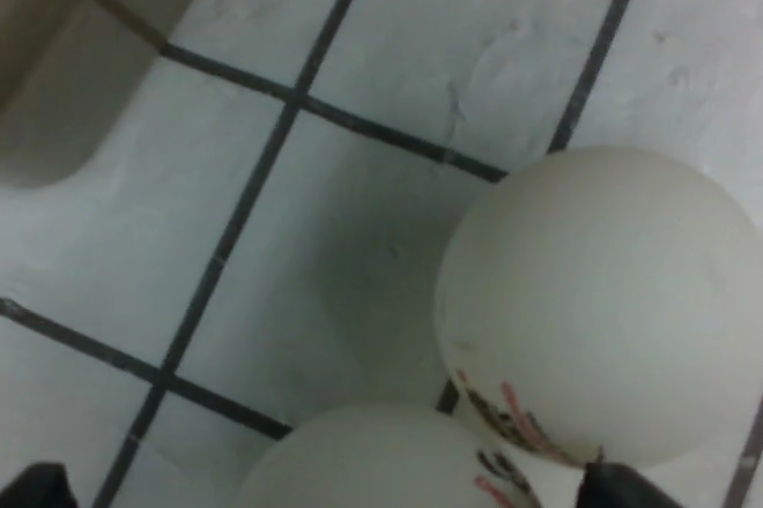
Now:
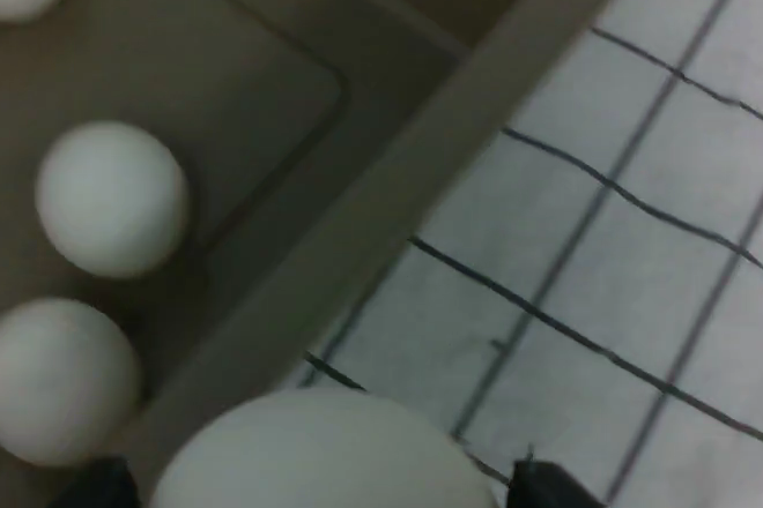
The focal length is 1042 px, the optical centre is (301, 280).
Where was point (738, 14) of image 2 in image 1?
out of view
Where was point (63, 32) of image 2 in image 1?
out of view
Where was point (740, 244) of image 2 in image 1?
out of view
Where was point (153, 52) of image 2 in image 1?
out of view
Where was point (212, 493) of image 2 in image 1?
moved
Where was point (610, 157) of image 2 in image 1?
out of view
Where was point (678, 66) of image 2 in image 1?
out of view
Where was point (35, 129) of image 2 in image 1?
out of view
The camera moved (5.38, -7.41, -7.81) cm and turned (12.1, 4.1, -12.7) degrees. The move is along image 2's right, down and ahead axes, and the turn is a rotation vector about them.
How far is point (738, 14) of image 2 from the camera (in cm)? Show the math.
In image 1: out of view, so can't triangulate
Depth by eye: about 33.6 cm
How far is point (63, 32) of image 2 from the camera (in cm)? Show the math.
In image 1: out of view, so can't triangulate
Depth by eye: about 32.0 cm
